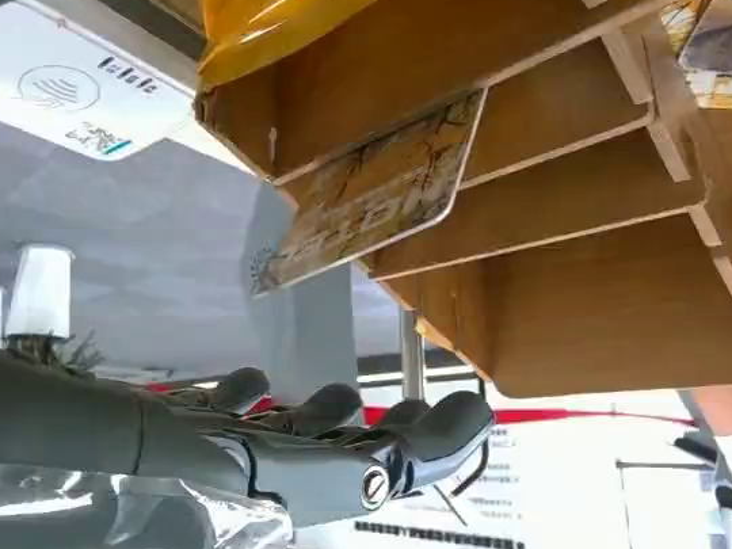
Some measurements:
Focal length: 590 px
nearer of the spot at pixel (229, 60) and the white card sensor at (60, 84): The spot at pixel (229, 60)
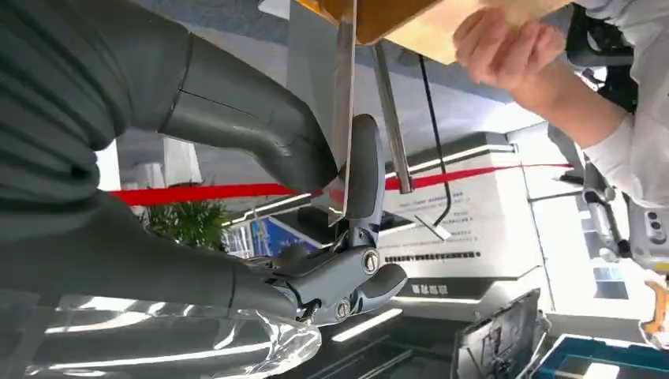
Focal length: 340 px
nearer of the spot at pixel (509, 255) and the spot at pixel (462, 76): The spot at pixel (462, 76)
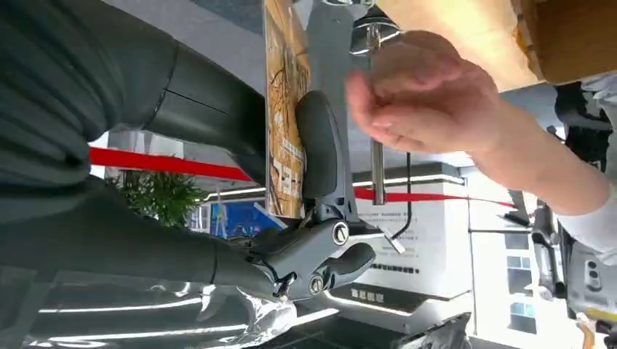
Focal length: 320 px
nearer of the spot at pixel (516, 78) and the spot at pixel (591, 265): The spot at pixel (516, 78)
